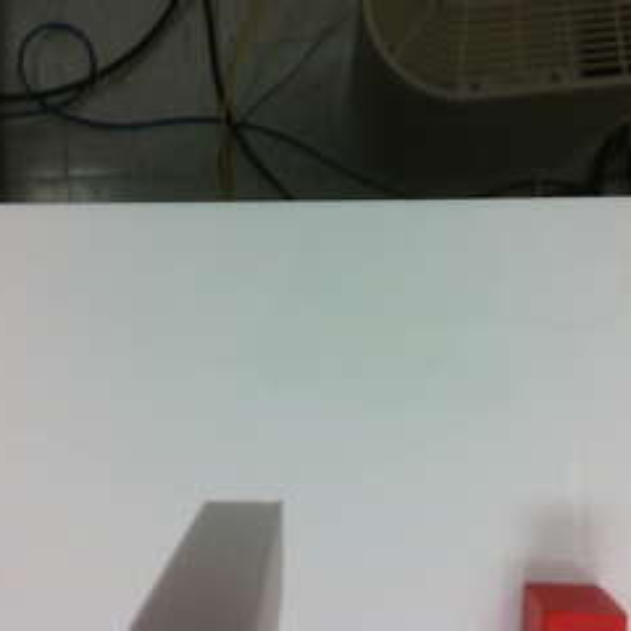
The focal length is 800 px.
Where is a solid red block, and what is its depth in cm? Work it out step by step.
Position in the image: (574, 606)
Edges: (524, 607), (619, 607)
Apparent size = 619 - 524 = 95 px
Real size: about 3.2 cm
Depth = focal length * real size / apparent size = 800 * 3.2 / 95 = 26.9 cm
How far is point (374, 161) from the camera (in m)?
1.163
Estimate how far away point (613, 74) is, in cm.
80.5
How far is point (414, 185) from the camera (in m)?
1.195
